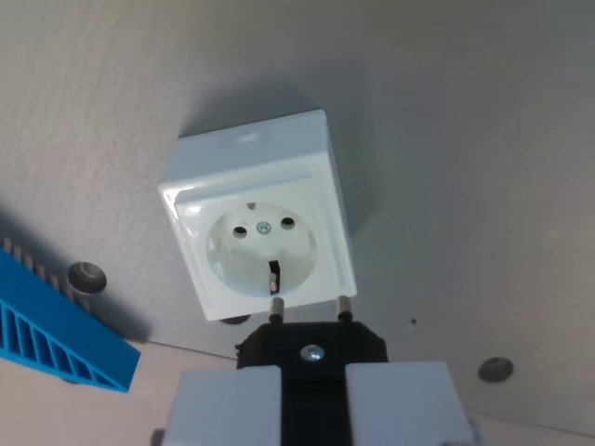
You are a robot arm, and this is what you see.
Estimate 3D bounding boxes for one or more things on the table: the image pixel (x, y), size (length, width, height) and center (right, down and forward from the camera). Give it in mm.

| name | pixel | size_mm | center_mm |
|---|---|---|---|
| white power socket | [255, 211] | [59, 59, 51] | [-12, -5, 221] |

